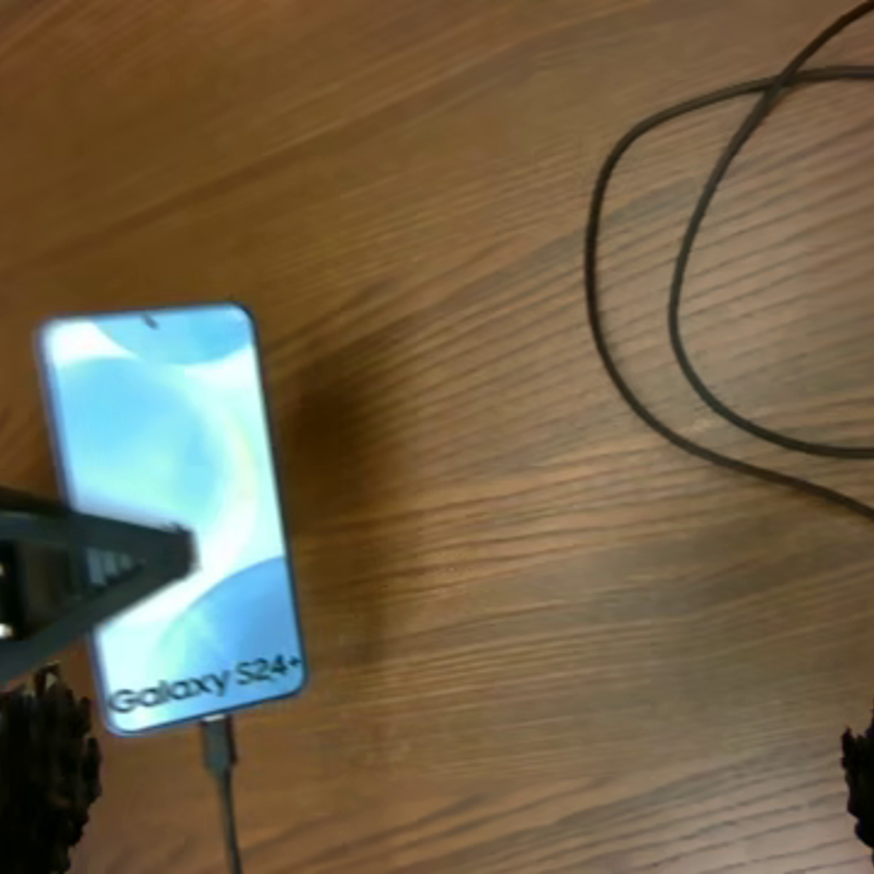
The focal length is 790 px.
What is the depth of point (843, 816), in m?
0.373
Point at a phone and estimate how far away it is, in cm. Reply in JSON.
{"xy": [151, 375], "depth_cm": 29.1}
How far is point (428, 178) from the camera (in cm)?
43.2
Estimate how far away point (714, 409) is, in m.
0.388
